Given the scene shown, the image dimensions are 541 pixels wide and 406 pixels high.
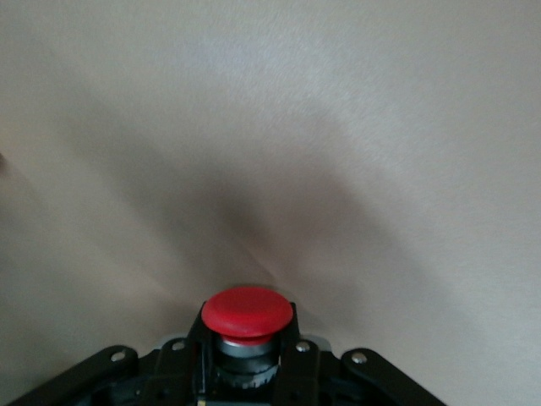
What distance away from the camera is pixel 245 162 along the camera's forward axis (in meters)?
0.153

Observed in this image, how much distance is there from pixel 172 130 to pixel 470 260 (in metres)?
0.155

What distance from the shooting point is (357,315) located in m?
0.165

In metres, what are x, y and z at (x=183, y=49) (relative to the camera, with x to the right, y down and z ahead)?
(-0.040, -0.069, 0.144)

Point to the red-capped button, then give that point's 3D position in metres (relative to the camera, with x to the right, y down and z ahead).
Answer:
(247, 312), at (-0.010, 0.044, 0.132)

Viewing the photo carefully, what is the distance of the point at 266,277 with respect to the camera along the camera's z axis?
0.163m

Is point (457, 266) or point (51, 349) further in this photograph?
point (51, 349)

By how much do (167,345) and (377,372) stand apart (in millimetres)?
73

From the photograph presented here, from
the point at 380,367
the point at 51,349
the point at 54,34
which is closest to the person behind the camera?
the point at 380,367

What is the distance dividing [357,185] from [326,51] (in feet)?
0.200

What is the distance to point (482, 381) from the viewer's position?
16.9cm

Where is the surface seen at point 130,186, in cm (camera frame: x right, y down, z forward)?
(-6.9, -0.9, 15.8)

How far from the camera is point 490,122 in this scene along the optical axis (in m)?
0.144

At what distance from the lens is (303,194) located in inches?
6.08

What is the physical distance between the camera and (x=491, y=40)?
0.137 meters

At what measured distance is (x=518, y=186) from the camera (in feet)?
0.487

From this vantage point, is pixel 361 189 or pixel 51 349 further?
pixel 51 349

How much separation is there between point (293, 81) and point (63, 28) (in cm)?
10.5
